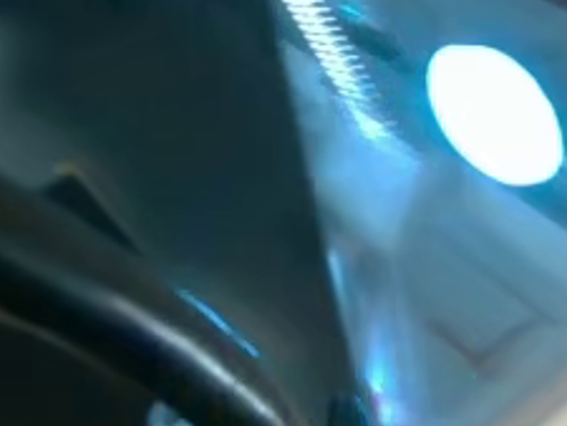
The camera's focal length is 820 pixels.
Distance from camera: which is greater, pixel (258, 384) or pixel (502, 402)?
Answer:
pixel (502, 402)
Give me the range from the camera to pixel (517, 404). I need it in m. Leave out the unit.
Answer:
1.32
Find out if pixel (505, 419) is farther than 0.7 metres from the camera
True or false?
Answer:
true
